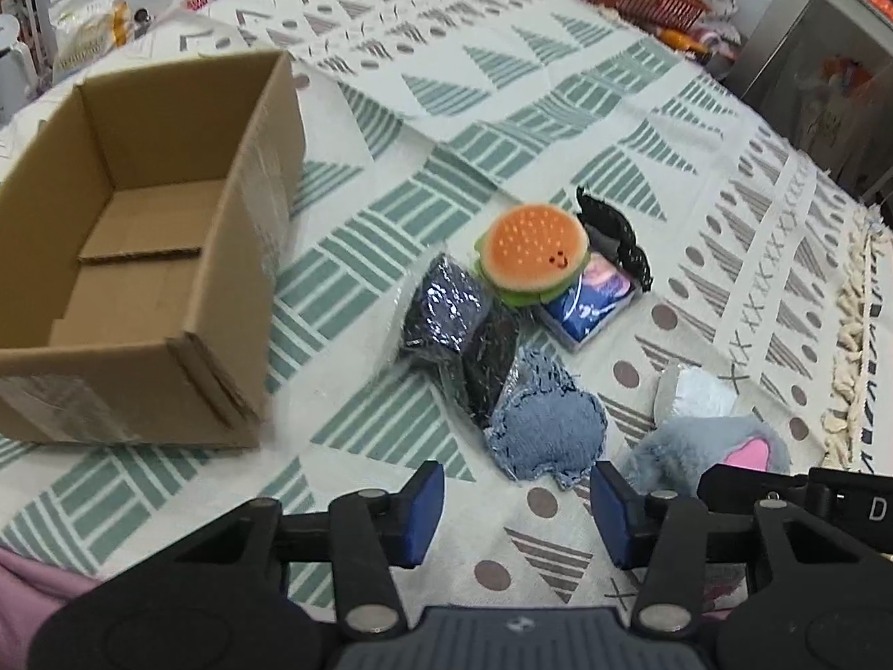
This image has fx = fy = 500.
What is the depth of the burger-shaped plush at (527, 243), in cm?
25.3
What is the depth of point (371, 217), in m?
0.284
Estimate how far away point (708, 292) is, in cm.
33.5
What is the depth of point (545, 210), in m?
0.247
